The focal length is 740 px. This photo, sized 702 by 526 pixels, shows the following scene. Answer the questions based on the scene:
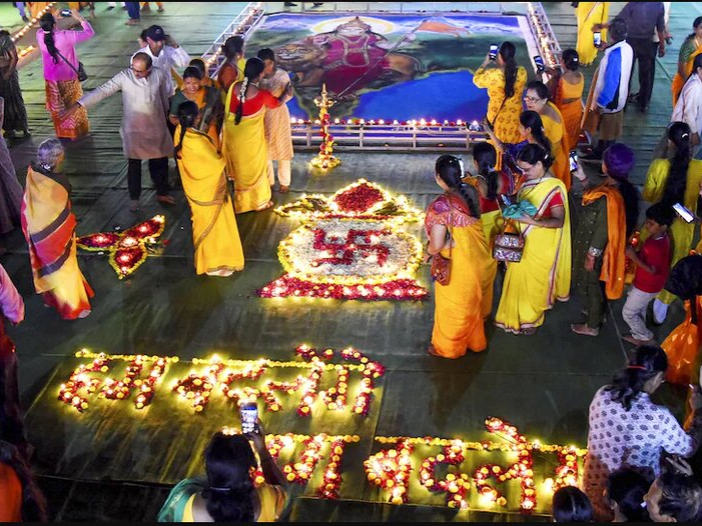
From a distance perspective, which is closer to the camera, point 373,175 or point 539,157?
point 539,157

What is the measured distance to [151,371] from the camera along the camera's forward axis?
5.17 m

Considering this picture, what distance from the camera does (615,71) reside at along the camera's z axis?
294 inches

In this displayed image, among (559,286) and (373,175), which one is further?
(373,175)

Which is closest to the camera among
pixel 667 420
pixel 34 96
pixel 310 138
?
pixel 667 420

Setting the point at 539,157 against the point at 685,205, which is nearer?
the point at 539,157

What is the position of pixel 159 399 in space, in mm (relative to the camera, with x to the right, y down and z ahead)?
(-1282, 916, 4949)

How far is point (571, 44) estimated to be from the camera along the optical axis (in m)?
12.0

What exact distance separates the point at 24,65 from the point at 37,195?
7.53 m

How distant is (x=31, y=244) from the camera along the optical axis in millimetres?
5277

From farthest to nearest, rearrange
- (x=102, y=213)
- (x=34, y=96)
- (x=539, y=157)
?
(x=34, y=96), (x=102, y=213), (x=539, y=157)

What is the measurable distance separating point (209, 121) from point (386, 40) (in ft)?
20.4

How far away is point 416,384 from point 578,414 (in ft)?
3.48

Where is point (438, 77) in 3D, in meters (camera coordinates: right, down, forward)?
(1.24, -2.65, 10.54)

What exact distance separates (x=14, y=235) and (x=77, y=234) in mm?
581

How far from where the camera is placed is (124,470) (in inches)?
173

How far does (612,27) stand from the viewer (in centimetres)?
791

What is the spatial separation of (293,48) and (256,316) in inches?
283

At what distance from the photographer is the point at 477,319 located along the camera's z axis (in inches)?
201

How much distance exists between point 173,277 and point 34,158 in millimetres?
3250

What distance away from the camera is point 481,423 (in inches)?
184

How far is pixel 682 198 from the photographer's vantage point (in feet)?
18.6

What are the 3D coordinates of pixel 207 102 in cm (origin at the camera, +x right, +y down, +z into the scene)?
(-128, -144, 661)
